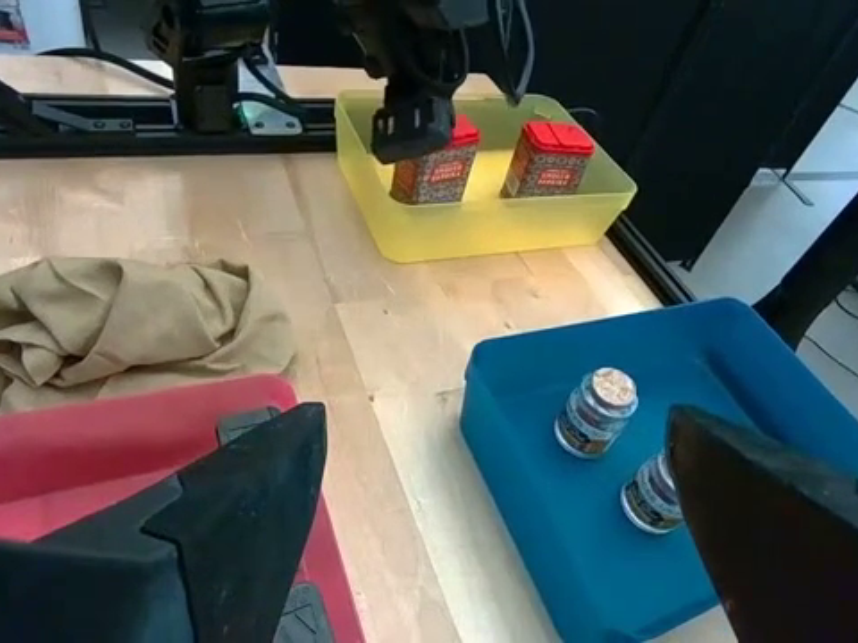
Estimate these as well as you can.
The lateral and vertical move bringing the gripper in line with the blue tray at [622, 583] is 101 millimetres right and 214 millimetres down.
Moving straight along its axis, the tool tip reaches the level of the blue tray at [622, 583] after 176 millimetres.
Horizontally, the silver-lidded tin at [590, 422] is offset from the gripper to the right.
